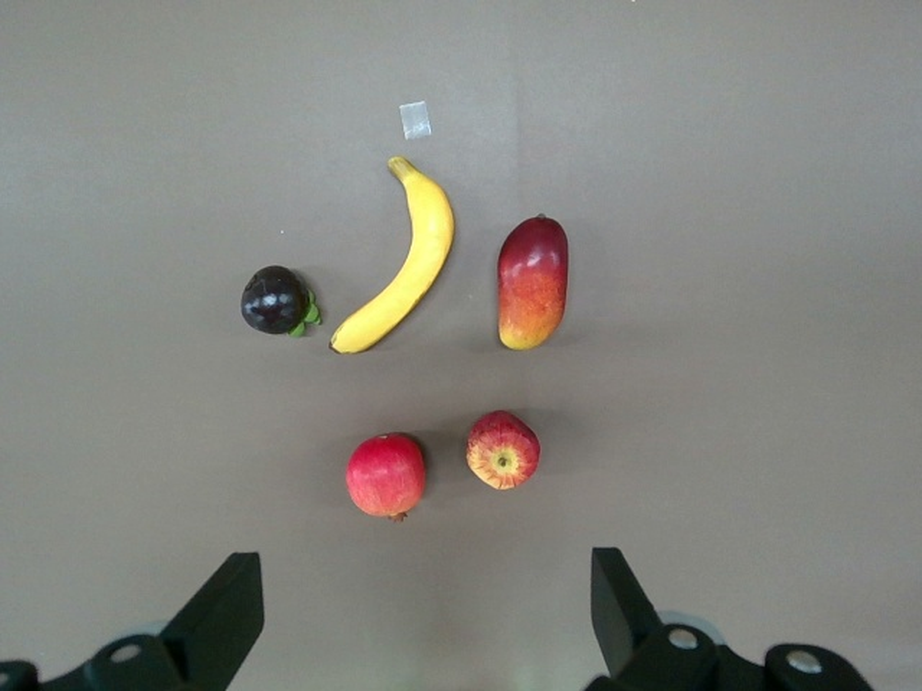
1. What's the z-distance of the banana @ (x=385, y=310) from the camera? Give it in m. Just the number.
0.513
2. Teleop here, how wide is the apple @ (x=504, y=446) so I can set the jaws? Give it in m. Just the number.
0.071
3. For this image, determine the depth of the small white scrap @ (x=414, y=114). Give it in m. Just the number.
0.503
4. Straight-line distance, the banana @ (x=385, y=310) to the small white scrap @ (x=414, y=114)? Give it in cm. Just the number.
17.9
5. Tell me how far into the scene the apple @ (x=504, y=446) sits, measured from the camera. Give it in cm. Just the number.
51.4
